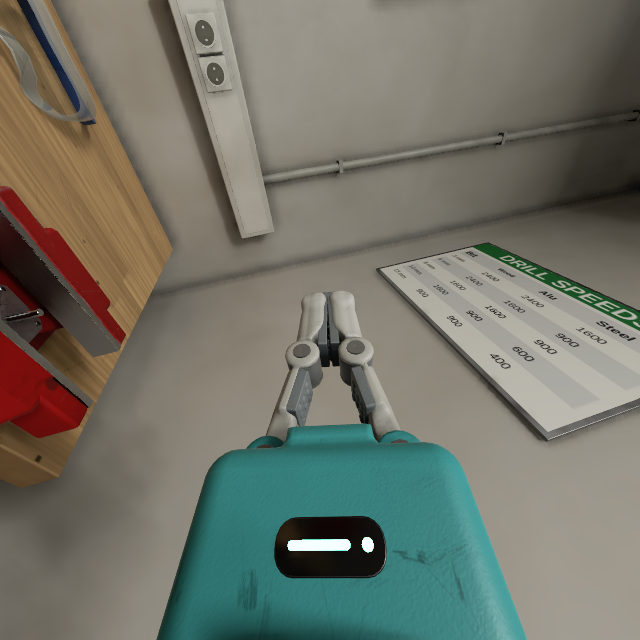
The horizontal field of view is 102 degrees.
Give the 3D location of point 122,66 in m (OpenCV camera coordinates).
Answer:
(-0.457, -0.586, 0.593)

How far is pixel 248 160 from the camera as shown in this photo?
713 millimetres

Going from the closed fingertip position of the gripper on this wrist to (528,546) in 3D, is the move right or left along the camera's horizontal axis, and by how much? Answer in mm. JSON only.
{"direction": "right", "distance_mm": 249}

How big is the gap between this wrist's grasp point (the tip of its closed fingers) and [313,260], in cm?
90.5

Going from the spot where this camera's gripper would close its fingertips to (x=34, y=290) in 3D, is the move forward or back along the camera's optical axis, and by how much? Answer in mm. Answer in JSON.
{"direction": "forward", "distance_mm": 80}

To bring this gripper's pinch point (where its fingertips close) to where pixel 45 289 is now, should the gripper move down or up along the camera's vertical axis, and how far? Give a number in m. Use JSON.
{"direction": "up", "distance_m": 0.023}

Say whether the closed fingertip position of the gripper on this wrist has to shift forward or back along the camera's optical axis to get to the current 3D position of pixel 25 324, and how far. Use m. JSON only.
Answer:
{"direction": "forward", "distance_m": 0.069}

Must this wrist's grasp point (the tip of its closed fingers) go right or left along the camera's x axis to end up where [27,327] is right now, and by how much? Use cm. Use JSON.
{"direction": "left", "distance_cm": 22.1}

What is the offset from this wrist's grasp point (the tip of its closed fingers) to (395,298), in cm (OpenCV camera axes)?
(21.4, -6.1, 62.0)

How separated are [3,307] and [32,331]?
0.081ft

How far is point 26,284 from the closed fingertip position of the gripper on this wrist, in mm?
242

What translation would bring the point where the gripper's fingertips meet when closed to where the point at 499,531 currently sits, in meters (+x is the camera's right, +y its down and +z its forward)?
(0.224, 0.269, 0.205)

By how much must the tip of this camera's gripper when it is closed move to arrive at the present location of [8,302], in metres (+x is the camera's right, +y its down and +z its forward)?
(-0.224, -0.011, 0.061)

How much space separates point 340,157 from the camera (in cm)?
81.9

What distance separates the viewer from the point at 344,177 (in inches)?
33.73

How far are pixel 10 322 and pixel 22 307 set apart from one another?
0.02 metres

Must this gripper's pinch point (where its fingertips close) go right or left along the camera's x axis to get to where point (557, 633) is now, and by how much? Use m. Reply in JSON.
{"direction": "right", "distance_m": 0.237}

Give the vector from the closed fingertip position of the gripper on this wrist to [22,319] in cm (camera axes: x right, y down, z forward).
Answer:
(-21.0, 0.1, 5.7)

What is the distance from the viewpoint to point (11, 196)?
17.8 cm

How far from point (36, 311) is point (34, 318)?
1.25 inches
